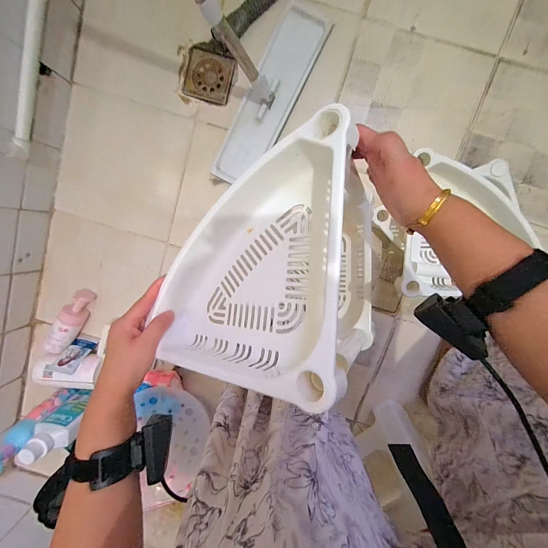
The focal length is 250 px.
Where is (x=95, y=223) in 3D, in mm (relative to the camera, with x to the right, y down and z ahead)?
(-456, -129, 637)

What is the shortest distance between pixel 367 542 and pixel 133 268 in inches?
26.17

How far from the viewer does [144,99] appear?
0.57 m

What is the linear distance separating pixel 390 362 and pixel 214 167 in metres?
0.65

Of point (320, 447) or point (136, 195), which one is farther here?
point (136, 195)

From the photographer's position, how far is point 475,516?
13.20 inches

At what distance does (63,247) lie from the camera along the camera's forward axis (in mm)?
652

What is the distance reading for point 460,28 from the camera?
0.54 meters

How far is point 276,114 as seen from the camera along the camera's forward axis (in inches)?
22.41

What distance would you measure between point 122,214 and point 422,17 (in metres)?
0.82

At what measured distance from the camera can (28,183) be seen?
0.56 meters

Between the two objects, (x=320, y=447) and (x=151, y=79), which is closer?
(x=320, y=447)

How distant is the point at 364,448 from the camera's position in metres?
0.59

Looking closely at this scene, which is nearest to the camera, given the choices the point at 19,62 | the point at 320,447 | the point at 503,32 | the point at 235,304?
the point at 320,447

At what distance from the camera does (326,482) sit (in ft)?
0.80

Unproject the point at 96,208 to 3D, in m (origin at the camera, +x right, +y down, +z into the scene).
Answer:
(-0.451, -0.166, 0.633)

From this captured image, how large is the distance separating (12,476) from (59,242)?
0.75m

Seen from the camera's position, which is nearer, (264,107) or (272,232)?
(272,232)

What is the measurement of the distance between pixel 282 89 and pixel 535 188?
625mm

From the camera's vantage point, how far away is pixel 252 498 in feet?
0.63

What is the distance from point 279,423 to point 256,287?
0.505 ft

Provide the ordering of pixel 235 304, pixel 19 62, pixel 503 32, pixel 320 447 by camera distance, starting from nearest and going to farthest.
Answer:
1. pixel 320 447
2. pixel 235 304
3. pixel 19 62
4. pixel 503 32

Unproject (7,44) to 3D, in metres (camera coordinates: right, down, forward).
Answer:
(-0.484, -0.416, 0.452)
